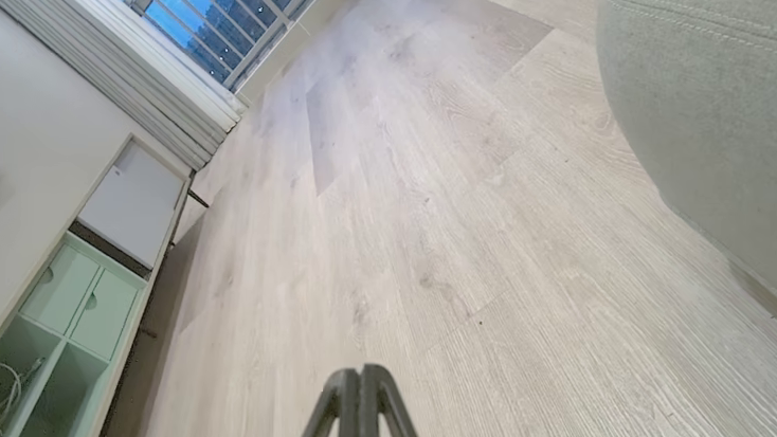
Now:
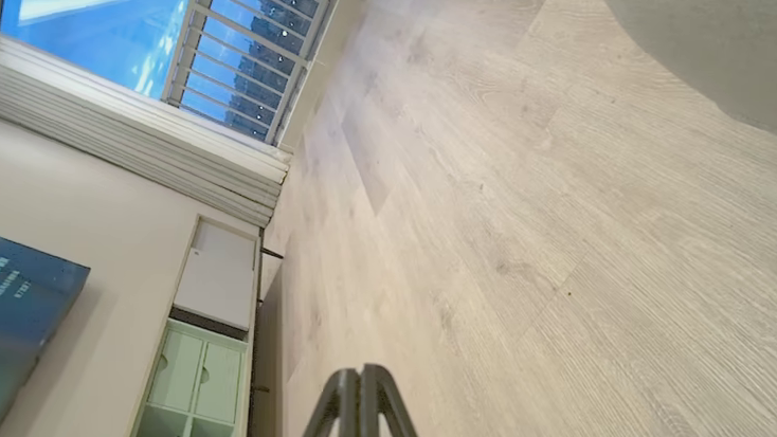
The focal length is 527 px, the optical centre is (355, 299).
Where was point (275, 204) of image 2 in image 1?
[215, 151]
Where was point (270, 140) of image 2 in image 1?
[229, 84]
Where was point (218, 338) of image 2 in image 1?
[117, 267]
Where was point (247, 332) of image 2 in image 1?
[149, 271]
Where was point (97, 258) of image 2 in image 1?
[3, 143]
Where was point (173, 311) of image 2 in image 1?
[74, 225]
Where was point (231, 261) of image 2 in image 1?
[152, 193]
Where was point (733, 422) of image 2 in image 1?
out of view
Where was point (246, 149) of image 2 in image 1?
[200, 85]
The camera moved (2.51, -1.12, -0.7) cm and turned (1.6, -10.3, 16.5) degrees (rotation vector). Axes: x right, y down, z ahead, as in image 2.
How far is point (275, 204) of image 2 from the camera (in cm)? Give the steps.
In image 1: (215, 151)
Lens distortion: small
Without the rotation = (215, 151) rotated by (-1.6, 10.3, -16.5) degrees = (280, 202)
Disparity in x = 280 - 275 = 5 px, too small to triangulate
Depth: about 391.1 cm
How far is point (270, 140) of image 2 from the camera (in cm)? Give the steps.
In image 1: (229, 84)
Lens distortion: small
Without the rotation = (229, 84) rotated by (-1.6, 10.3, -16.5) degrees = (275, 137)
Disparity in x = 275 - 270 = 5 px, too small to triangulate
Depth: about 414.5 cm
